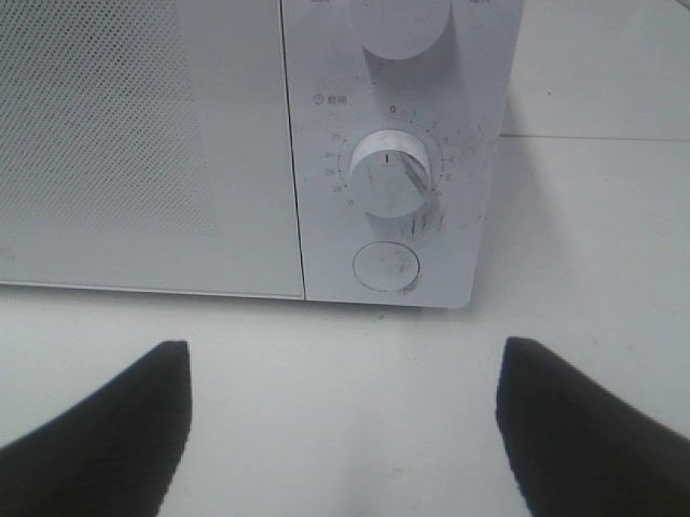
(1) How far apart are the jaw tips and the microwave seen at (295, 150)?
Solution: Approximately 0.15 metres
